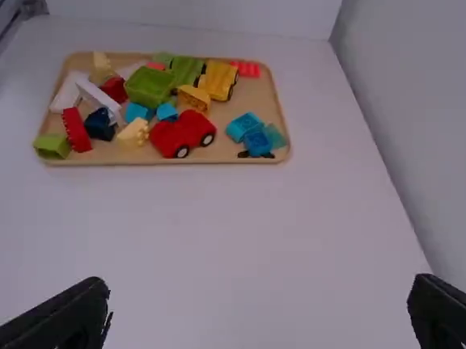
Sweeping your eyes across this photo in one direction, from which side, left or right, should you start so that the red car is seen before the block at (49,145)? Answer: right
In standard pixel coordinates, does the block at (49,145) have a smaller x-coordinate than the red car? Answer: yes
